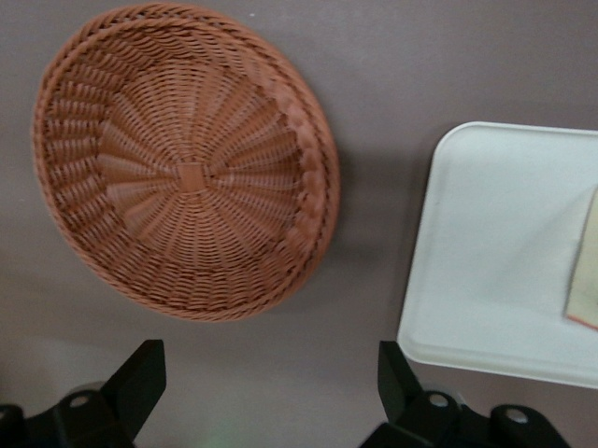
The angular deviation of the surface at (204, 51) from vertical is 26°.
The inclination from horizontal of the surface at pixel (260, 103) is 5°.
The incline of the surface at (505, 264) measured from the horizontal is 1°.
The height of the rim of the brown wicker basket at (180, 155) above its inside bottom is 5 cm.
